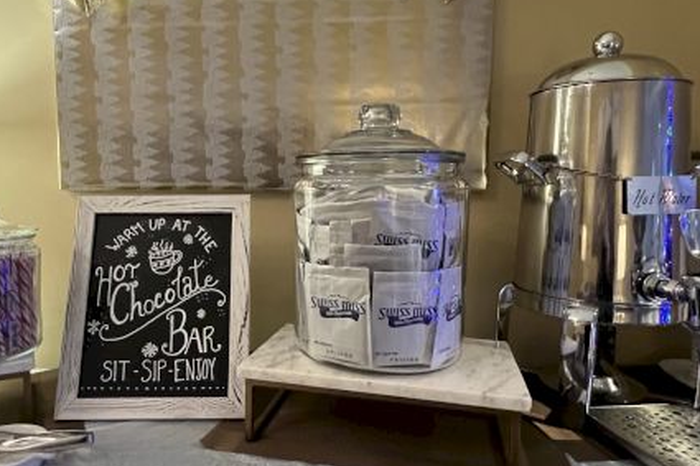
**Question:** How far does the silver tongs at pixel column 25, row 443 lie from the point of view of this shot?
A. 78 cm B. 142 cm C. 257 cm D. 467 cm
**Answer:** A

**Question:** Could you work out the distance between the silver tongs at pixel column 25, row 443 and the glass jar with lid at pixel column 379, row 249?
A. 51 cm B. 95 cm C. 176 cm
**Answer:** A

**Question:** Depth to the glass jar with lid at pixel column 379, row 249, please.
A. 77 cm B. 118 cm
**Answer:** A

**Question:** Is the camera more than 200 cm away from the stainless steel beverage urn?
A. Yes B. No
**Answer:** B

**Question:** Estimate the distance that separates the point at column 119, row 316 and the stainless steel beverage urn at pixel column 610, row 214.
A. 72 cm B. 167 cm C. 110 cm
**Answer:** A

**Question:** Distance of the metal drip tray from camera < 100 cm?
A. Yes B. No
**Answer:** A

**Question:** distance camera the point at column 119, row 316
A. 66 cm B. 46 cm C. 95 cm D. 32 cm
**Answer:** C

